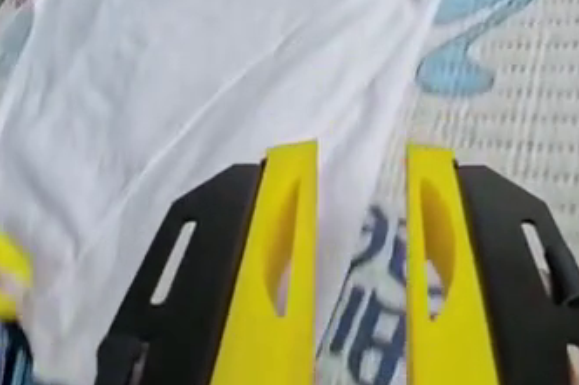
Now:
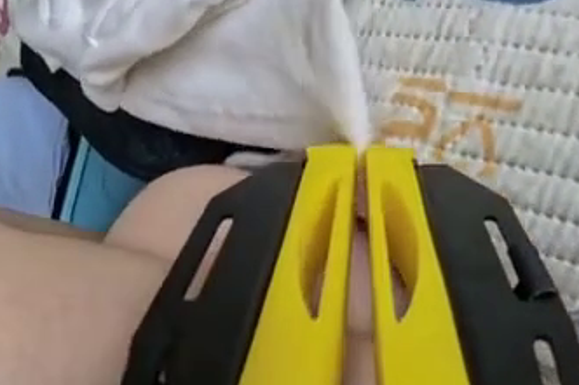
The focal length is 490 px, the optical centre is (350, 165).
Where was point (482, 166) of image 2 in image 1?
out of view
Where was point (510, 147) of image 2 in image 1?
out of view
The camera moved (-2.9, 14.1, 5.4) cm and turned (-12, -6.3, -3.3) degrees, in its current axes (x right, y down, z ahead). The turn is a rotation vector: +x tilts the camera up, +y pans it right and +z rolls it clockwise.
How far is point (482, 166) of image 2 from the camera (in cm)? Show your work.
Match in image 1: out of view, so can't triangulate
Depth ≈ 19.9 cm
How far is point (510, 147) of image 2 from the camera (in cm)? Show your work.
Match in image 1: out of view, so can't triangulate
Depth ≈ 19.3 cm
